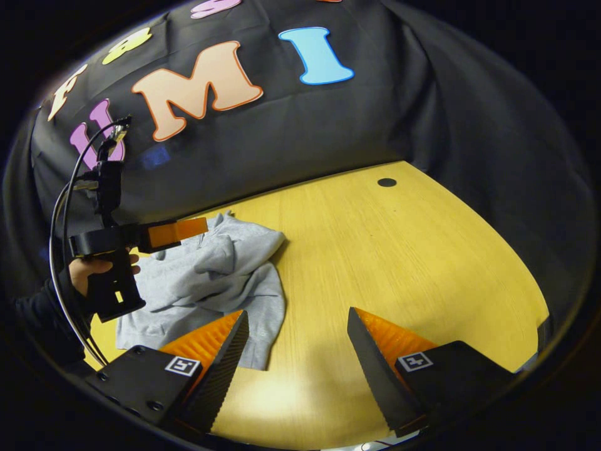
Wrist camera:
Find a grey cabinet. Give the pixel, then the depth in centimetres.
I can't spot any grey cabinet.

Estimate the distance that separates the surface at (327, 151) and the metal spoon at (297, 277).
No metal spoon in view, so I can't say.

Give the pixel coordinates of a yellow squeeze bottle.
No yellow squeeze bottle in view, so I can't say.

